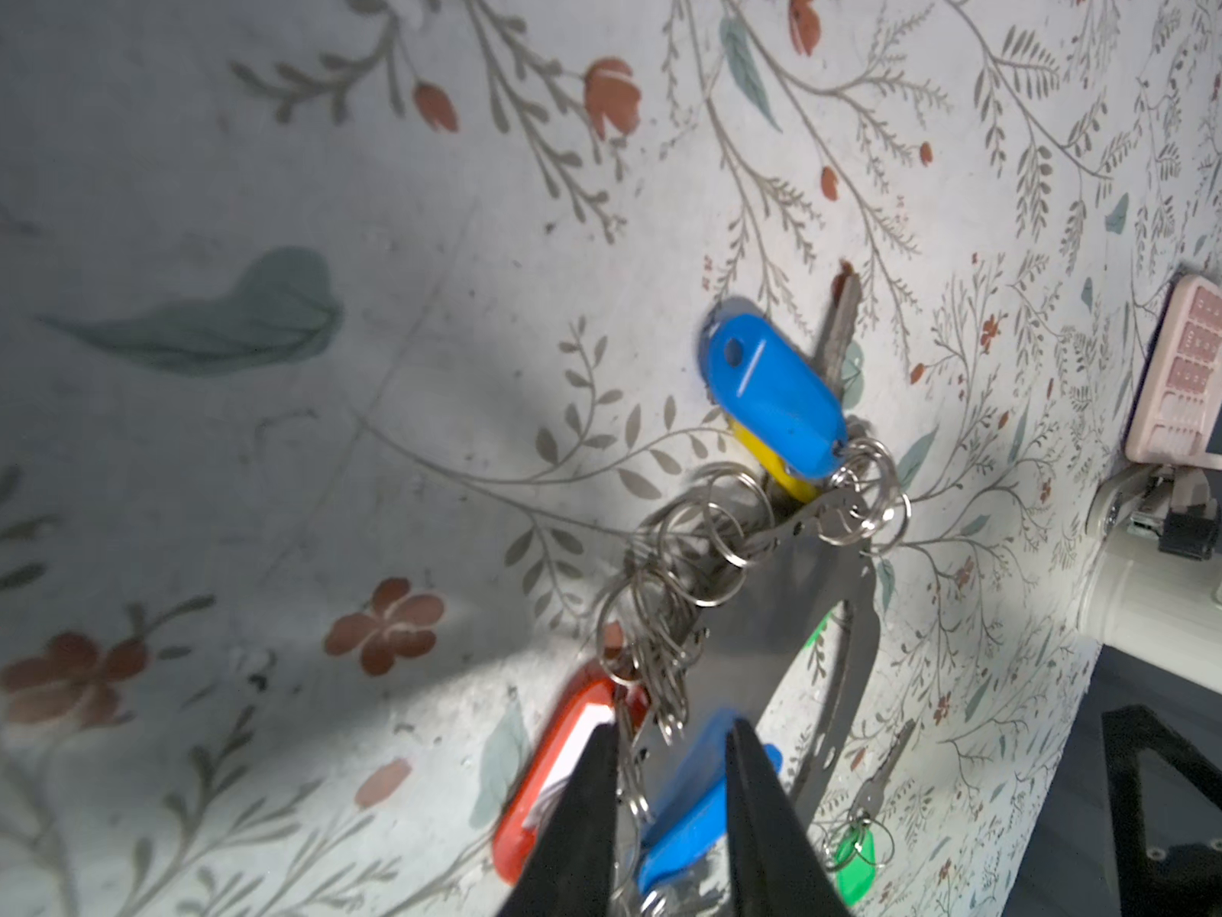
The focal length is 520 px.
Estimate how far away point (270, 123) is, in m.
0.065
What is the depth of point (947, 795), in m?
0.308
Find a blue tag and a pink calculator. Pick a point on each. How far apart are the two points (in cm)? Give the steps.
Blue tag: pixel (768, 390), depth: about 11.9 cm
Pink calculator: pixel (1206, 377), depth: about 37.8 cm
Difference across the image: about 37.4 cm
Depth difference = 37.8 - 11.9 = 25.9 cm
Total distance = sqrt(difference across the image^2 + depth difference^2) = sqrt(37.4^2 + 25.9^2) = 45.5 cm
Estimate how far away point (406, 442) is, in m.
0.083
